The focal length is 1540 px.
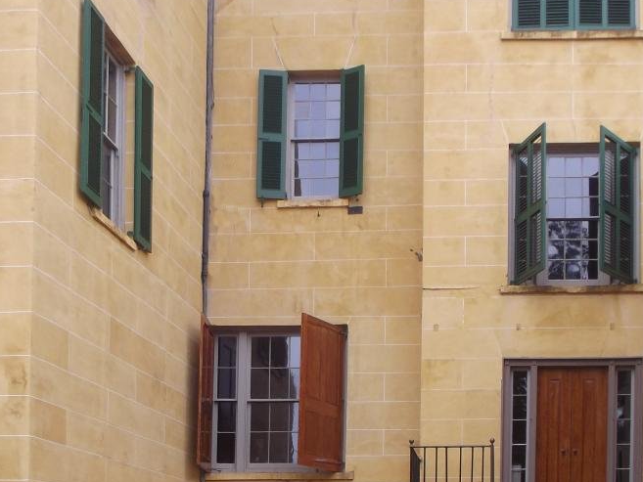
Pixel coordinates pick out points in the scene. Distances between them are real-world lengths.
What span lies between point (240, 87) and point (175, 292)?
10.9 feet

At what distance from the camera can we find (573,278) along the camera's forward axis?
62.0 feet

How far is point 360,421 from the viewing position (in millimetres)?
19219

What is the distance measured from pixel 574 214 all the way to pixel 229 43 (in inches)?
195

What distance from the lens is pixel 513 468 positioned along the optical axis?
61.0 feet

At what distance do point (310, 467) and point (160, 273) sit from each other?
332cm

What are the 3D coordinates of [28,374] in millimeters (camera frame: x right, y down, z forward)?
(-2430, 1113, 12700)

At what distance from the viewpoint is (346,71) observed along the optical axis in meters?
19.8

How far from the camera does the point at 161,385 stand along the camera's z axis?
56.0ft

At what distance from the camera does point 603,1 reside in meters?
19.3

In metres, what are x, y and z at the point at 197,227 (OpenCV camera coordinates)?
(-1.54, -0.17, 19.11)

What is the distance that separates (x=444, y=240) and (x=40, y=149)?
7018 mm

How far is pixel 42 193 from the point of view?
1319 cm

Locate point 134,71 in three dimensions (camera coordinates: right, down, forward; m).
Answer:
(-1.96, -1.78, 16.19)

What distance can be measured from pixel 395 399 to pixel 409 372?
1.23 ft

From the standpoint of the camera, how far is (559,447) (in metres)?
18.5

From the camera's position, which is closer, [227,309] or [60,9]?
[60,9]

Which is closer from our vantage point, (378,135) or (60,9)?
(60,9)

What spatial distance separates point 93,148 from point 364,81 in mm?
5984

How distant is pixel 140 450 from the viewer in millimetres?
16119
